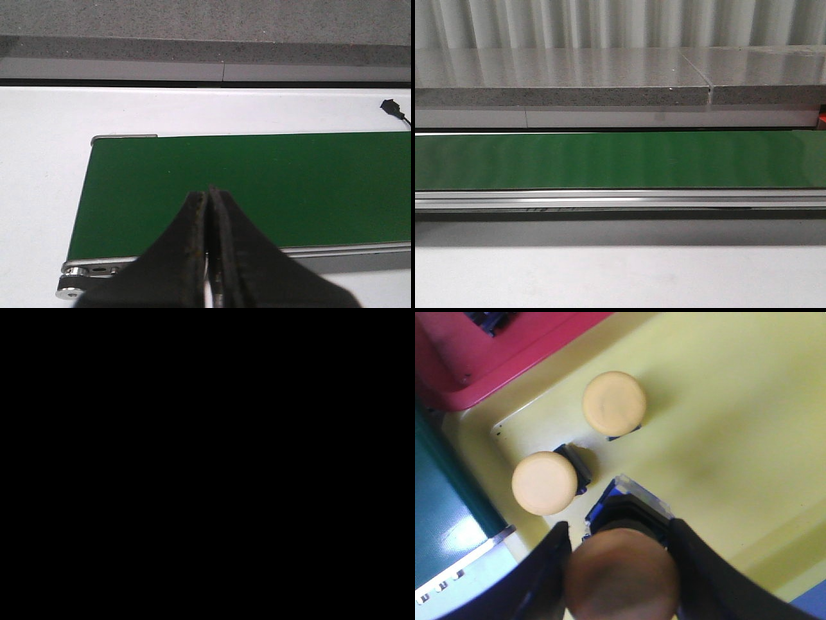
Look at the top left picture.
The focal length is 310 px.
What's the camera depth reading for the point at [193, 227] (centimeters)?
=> 8.6
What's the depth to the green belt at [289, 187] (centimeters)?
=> 35.0
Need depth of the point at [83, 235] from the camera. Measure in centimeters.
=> 30.1
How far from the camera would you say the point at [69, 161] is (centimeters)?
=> 44.5
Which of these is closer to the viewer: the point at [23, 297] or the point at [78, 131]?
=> point at [23, 297]
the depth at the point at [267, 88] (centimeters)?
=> 58.7
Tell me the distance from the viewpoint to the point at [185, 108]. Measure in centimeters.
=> 53.8
